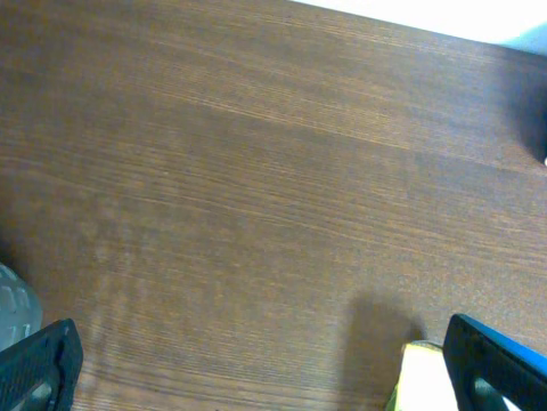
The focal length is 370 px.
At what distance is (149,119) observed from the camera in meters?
0.371

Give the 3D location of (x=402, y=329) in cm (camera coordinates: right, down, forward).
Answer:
(12.1, 11.6, 34.8)

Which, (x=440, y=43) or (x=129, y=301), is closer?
(x=129, y=301)

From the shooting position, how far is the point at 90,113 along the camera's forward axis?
0.366 metres

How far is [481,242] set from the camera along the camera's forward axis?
376 millimetres

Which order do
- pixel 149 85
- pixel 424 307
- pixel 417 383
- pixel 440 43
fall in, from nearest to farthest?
pixel 417 383
pixel 424 307
pixel 149 85
pixel 440 43

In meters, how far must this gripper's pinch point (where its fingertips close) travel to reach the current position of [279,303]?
0.254

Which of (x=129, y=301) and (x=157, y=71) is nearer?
(x=129, y=301)

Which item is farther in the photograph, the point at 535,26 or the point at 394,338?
the point at 535,26

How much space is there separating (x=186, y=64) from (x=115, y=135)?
105 mm

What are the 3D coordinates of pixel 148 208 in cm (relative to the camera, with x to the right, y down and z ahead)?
(-11.9, 0.3, 35.0)

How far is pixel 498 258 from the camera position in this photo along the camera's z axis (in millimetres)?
374

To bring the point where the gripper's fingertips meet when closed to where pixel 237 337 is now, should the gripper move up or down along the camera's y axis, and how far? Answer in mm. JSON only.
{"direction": "down", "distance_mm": 85}

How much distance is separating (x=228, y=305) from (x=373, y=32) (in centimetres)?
33.6

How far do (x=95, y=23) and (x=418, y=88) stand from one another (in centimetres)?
35.7

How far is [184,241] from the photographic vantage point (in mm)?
346

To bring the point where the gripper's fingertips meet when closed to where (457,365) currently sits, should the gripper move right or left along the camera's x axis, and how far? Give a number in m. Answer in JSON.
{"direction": "right", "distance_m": 0.048}

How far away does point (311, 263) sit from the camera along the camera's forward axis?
354 mm

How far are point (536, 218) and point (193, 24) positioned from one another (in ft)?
1.373

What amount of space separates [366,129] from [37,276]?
13.72 inches

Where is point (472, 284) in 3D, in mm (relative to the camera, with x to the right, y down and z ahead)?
(195, 78, 365)

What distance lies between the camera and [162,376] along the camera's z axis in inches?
12.52

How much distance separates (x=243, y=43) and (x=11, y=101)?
0.242 metres

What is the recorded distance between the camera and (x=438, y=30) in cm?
42.8

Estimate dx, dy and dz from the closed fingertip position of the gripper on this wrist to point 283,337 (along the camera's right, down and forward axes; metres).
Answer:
(0.011, 0.086, 0.241)

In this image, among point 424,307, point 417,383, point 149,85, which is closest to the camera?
point 417,383

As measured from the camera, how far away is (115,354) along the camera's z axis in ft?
1.043
